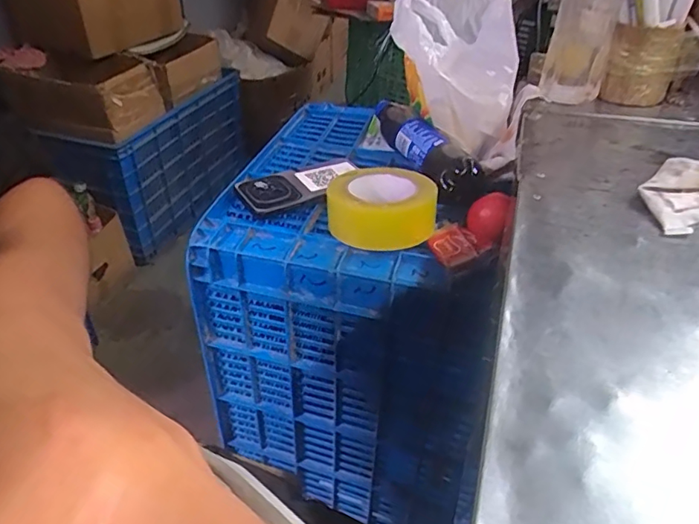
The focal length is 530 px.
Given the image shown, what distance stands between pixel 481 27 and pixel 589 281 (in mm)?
547

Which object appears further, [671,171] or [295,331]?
[295,331]

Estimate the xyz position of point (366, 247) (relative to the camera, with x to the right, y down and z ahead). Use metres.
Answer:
(0.018, -0.016, 0.586)

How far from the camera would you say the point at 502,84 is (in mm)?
710

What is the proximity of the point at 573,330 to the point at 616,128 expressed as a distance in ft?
1.201

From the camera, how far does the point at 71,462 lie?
0.116 metres

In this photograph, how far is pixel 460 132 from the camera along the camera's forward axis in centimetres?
71.6

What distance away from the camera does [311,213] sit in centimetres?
65.5

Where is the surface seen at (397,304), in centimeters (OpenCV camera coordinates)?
(5.2, 4.6, 57.5)

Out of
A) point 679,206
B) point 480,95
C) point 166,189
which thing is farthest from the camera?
point 166,189

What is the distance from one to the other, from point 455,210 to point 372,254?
149 mm

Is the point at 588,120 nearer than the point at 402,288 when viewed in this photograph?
No

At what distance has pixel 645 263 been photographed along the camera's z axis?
0.394 meters

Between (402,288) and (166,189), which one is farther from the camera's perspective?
(166,189)

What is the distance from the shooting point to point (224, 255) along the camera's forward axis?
59.8 centimetres

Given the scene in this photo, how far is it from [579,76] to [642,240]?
1.191 feet

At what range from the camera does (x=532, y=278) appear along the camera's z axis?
38.0cm

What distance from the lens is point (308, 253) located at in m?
0.597

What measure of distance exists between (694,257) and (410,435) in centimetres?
41.1

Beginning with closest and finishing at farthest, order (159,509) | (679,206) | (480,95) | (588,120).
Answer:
(159,509) < (679,206) < (588,120) < (480,95)

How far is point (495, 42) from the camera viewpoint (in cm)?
73.7

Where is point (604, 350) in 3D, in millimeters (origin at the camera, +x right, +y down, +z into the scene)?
(156, 54, 324)
